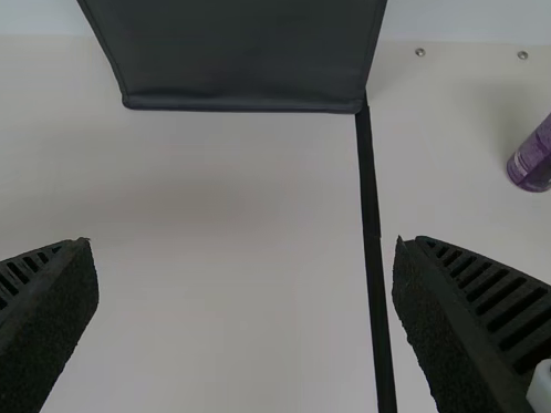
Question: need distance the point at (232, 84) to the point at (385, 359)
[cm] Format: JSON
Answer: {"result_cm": 34.0}

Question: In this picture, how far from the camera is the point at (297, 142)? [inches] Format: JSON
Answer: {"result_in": 20.6}

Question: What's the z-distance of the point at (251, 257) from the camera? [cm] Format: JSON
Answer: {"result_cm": 45.6}

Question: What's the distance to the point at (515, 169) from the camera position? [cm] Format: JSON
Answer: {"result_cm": 49.2}

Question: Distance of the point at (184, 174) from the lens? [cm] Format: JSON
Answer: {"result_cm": 50.1}

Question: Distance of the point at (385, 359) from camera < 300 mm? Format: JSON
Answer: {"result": false}

